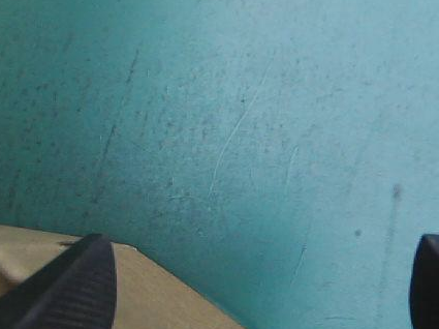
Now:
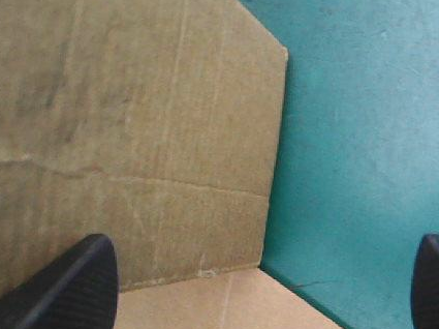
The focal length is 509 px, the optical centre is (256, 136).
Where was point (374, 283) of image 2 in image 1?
out of view
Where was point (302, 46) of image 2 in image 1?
[138, 240]
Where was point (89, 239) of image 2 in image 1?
on the gripper
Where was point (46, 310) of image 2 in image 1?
on the gripper
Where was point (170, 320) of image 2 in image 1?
out of view
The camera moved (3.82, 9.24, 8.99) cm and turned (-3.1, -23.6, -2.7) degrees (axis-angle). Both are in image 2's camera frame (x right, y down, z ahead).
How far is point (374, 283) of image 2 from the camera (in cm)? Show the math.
Same point in image 1: out of view, so can't triangulate
Depth by eye ≈ 22.4 cm
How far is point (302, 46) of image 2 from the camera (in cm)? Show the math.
Same point in image 1: (138, 240)
Lens distortion: small
Corrected for the turn = (138, 240) rotated by (3.1, 23.6, 2.7) degrees = (347, 210)
Shift in y = 210 − 46 = 164 px
Pixels from centre = 210 − 136 = 74 px
Depth = (focal length × move down − pixels from centre × move ahead) ÷ shift = (509 × 9.24 − 74 × 8.99) ÷ 164 = (4703.16 − 665.26) ÷ 164 = 4037.9 ÷ 164 = 24.6 cm
